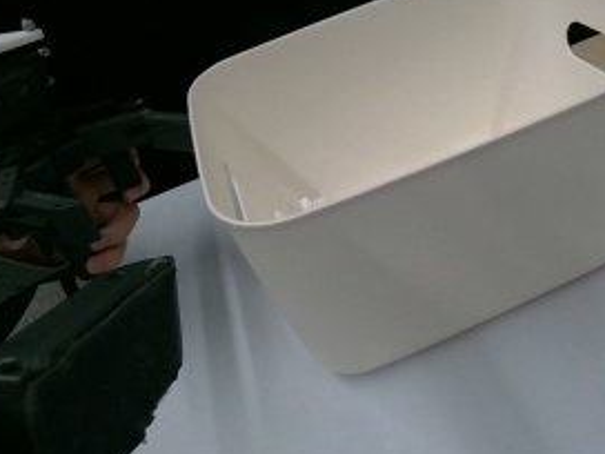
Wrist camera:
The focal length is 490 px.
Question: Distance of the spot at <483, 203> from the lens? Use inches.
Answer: 8.4 in

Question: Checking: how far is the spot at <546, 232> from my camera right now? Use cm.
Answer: 24.2 cm

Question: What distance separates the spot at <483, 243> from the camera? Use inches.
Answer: 9.2 in

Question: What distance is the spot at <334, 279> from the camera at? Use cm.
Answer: 22.6 cm

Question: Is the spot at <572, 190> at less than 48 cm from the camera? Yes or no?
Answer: yes

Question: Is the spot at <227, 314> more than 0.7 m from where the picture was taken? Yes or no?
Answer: no

